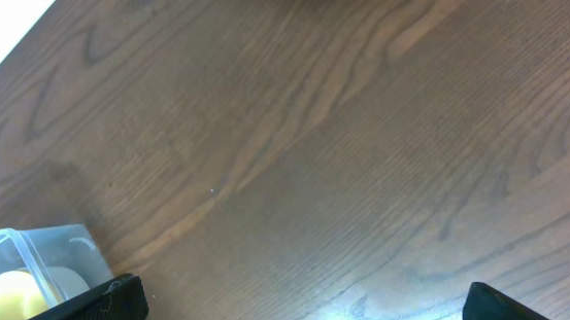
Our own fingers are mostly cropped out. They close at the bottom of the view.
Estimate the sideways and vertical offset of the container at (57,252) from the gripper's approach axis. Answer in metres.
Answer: It's 0.288 m left and 0.165 m down.
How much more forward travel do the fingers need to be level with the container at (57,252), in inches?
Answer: Still 9.7 in.
